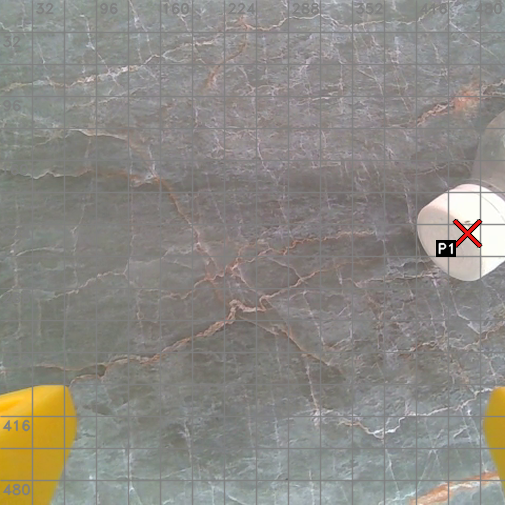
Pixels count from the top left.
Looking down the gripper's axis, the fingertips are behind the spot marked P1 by 5.6 centimeters.
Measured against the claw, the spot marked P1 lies right.
